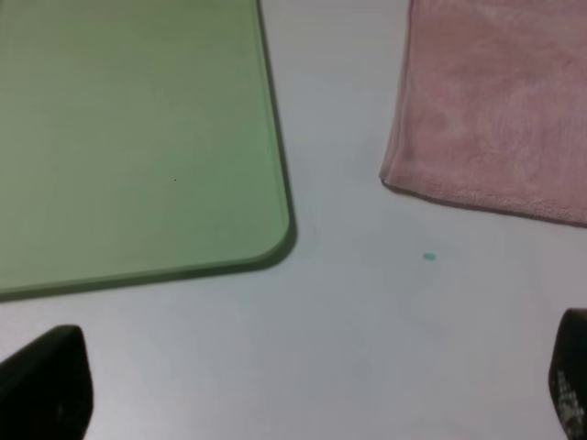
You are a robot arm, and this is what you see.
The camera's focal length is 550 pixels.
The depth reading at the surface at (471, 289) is 386 mm.
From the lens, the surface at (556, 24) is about 511 mm away.
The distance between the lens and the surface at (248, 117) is 462 mm.
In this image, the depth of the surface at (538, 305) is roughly 379 mm.
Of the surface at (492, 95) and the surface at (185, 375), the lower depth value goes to the surface at (185, 375).
